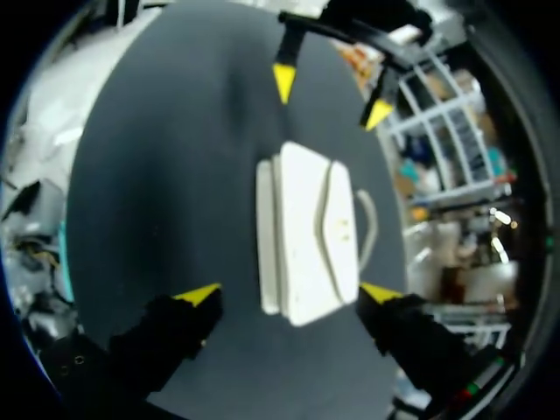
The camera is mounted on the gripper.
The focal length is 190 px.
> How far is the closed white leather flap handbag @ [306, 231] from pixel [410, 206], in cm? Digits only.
277.5
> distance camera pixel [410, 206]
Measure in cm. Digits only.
231.8
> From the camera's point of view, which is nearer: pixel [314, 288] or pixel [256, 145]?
pixel [314, 288]
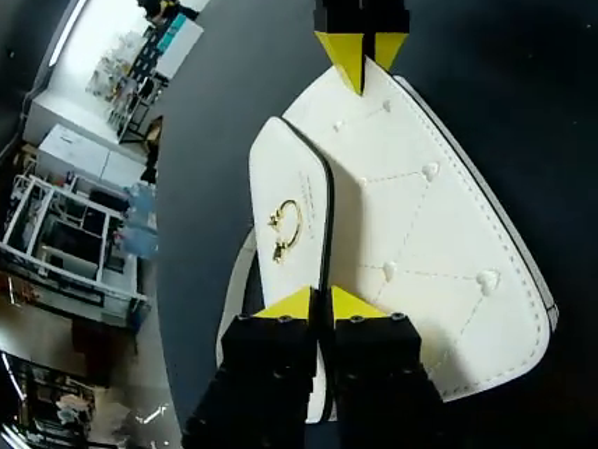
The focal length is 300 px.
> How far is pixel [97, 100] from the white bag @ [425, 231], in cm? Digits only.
650.5
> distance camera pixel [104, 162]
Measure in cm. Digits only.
411.6
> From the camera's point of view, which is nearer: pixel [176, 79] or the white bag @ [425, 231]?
white bag @ [425, 231]
